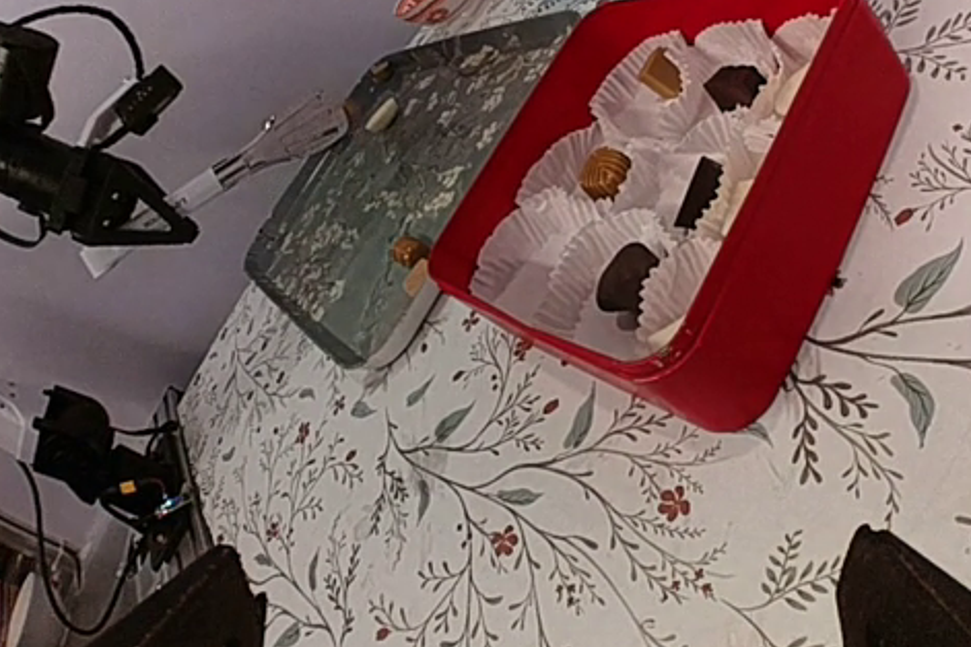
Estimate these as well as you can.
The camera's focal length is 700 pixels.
Would cropping away the left half of the photo leave the part of the box @ (x=718, y=376) in it?
yes
Suppose the box @ (x=718, y=376) gets flicked horizontally so it crosses the whole picture before leaving. Does it go left or right?
left
